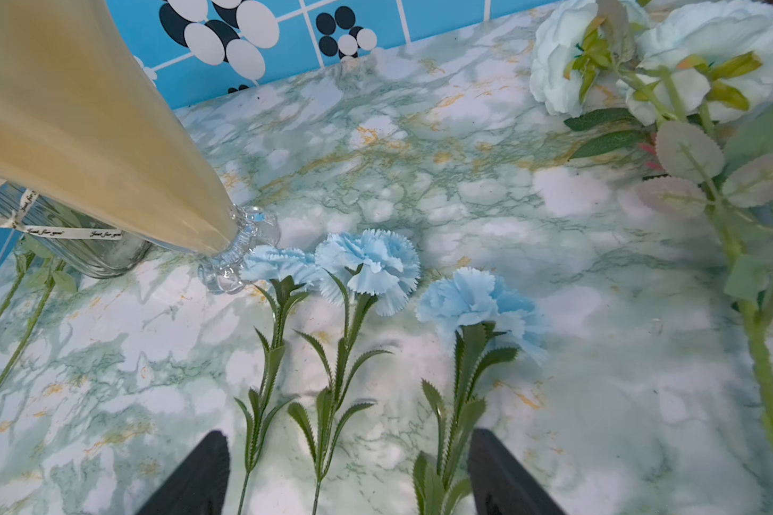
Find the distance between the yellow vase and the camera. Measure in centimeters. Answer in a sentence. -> From the lens, the yellow vase is about 17.0 cm away.
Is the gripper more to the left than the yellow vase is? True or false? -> False.
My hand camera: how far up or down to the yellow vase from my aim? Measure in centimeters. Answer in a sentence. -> The tool-frame vertical offset from the gripper line to the yellow vase comes out to 7.1 cm up.
